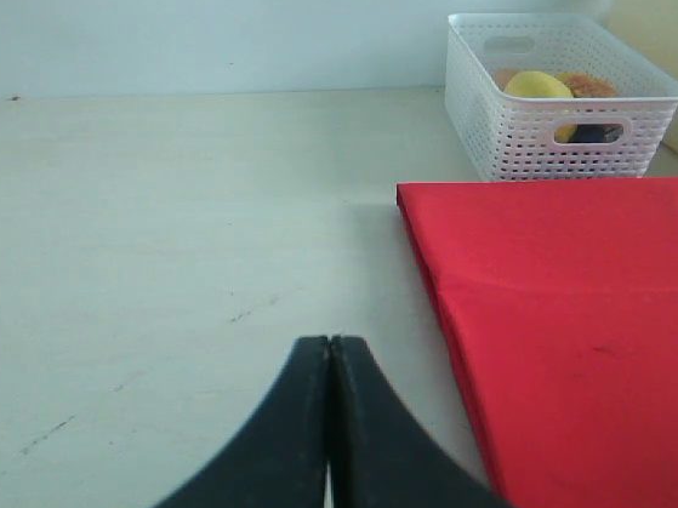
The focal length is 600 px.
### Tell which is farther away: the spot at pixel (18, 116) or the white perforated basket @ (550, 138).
The spot at pixel (18, 116).

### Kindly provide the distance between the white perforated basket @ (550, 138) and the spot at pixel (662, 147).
182 mm.

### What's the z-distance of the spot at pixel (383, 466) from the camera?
74 mm.

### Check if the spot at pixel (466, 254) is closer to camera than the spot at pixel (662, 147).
Yes.

